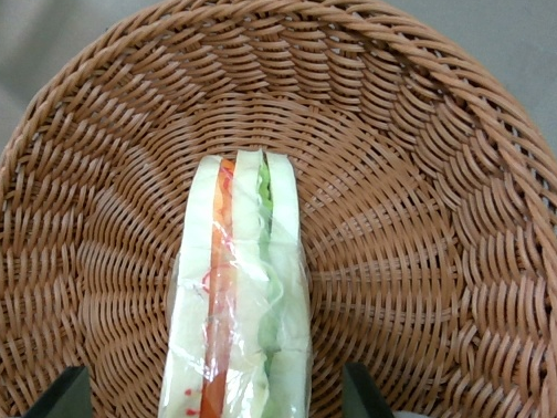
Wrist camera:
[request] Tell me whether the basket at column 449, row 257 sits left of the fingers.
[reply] no
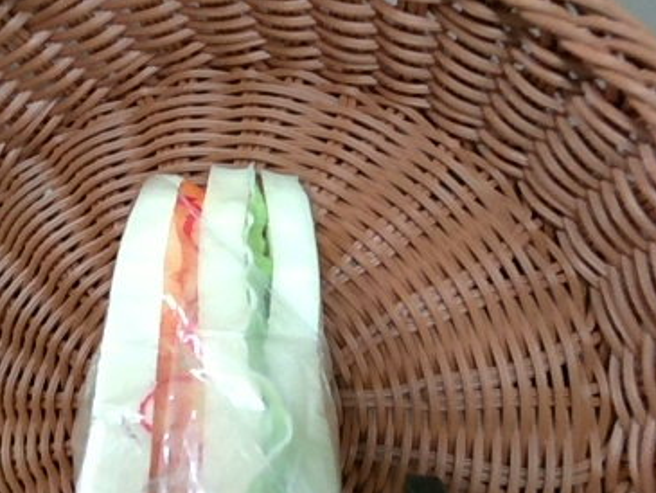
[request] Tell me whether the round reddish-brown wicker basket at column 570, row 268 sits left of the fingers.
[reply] no
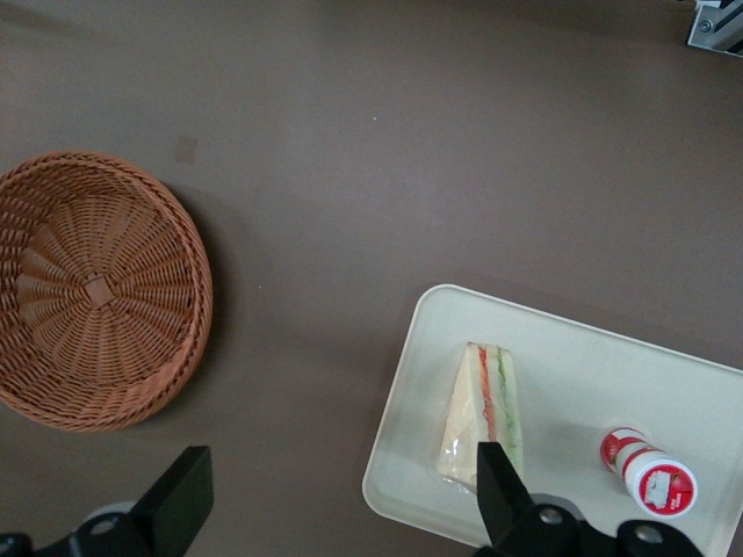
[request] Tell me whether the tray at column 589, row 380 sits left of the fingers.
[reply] no
